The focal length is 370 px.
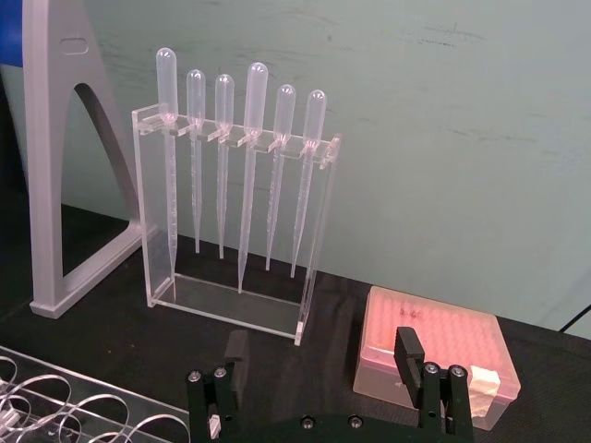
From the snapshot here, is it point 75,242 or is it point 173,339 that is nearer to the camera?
point 173,339

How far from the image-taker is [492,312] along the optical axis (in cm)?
75.8

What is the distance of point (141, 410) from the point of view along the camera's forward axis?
0.266m

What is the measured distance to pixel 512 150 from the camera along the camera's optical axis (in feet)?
1.960

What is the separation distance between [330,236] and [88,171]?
1.947 ft

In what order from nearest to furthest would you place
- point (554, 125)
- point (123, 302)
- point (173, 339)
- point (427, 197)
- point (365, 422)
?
point (365, 422) < point (173, 339) < point (123, 302) < point (554, 125) < point (427, 197)

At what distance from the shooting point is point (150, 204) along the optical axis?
0.311 meters

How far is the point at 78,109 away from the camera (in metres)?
0.787

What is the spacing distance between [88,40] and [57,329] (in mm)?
252

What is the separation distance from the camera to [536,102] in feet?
1.825

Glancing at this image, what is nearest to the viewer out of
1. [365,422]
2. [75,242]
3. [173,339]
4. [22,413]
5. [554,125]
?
[365,422]

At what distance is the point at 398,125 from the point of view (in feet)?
2.037

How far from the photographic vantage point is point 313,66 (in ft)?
1.998

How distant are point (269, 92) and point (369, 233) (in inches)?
13.21

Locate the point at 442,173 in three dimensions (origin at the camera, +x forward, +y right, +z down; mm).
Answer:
(644, 263, -86)

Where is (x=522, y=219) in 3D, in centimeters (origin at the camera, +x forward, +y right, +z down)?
(64.7, 40.8, -0.5)

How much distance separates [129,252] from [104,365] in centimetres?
15.4

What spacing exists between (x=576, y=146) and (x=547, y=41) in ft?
0.562

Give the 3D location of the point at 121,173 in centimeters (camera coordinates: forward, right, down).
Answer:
(39.3, -18.8, -5.3)

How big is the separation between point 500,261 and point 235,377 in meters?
0.701

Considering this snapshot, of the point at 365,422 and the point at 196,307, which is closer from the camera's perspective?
the point at 365,422

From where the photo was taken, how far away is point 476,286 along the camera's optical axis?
0.737m

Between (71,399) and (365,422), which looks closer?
(365,422)
